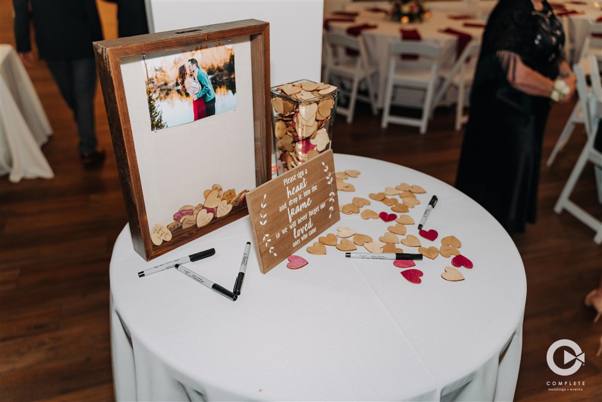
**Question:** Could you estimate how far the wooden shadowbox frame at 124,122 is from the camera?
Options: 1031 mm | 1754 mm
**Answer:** 1031 mm

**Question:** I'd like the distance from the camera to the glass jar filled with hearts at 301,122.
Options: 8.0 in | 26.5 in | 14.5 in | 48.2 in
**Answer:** 48.2 in

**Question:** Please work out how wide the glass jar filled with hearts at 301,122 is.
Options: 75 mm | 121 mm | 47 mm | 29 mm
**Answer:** 121 mm

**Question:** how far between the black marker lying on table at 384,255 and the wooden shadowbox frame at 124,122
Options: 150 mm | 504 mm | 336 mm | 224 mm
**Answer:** 504 mm

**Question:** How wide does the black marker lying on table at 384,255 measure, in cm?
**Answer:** 1.2 cm

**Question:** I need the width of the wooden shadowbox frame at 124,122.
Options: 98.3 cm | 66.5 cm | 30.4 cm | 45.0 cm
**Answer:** 30.4 cm

